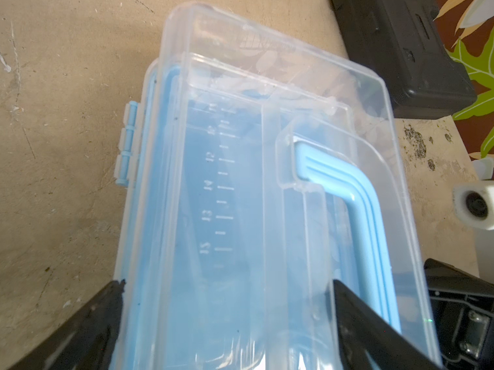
Query: Would the gripper still be short of the small blue side latch located at 122,164 after advancing 11 centimetres in the direction it points? Write 1 for yes and 0 for no.
Result: 0
Query: The small blue side latch located at 122,164: lateral and vertical shift needed to align the TCP? Tell me briefly.
Result: About 6.1 centimetres left and 3.5 centimetres up.
